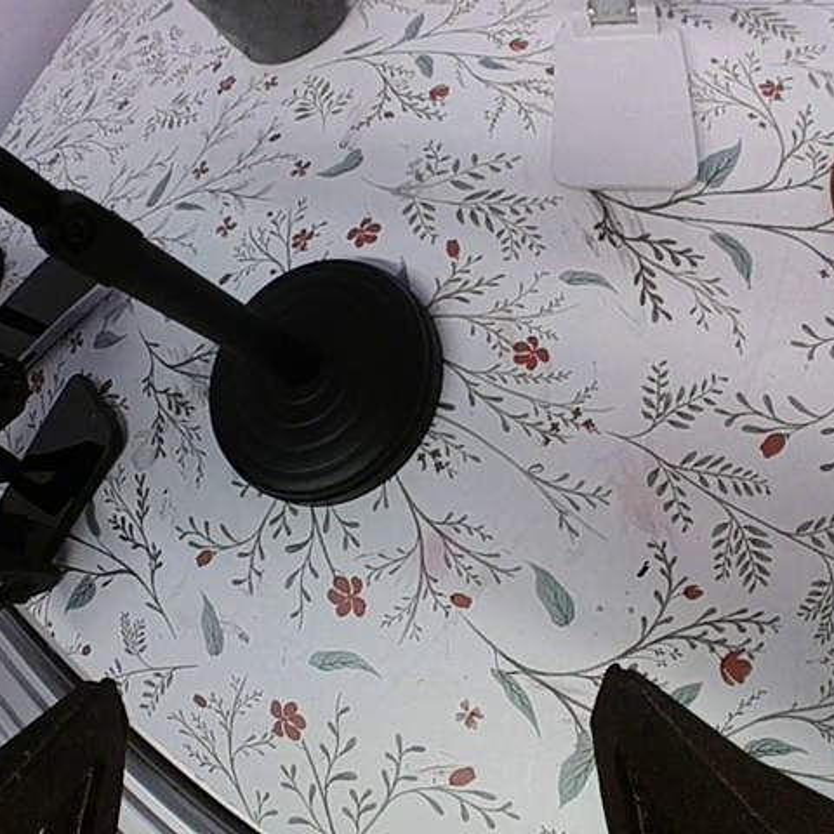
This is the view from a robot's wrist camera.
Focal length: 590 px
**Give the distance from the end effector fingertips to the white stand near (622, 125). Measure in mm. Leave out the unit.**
256

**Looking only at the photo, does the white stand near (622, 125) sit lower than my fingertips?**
no

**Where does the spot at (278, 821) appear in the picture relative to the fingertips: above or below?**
below

